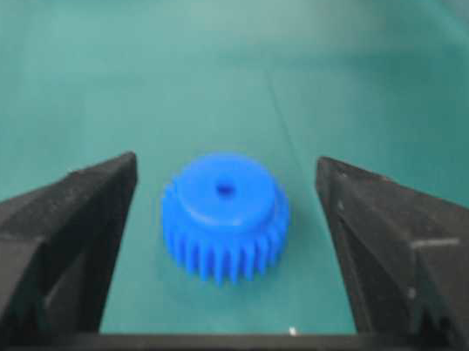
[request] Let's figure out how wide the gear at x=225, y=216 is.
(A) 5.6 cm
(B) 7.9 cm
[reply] (B)
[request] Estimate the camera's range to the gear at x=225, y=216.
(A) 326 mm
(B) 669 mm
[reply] (A)
